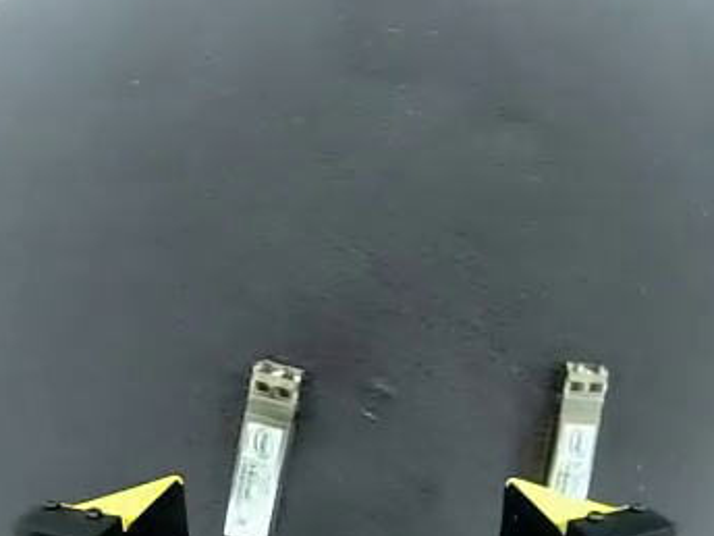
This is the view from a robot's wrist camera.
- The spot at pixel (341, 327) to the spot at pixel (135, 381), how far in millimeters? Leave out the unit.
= 68
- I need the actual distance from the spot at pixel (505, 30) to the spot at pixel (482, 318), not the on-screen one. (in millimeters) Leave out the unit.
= 111
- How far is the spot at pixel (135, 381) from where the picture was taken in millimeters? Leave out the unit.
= 122
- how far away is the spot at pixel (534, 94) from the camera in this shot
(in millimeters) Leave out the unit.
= 136
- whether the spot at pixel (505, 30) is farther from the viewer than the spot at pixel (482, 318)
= yes
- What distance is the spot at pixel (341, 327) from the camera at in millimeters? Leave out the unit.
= 122
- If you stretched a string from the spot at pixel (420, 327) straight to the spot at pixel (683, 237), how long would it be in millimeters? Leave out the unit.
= 100
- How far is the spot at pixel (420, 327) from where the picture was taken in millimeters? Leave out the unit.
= 120
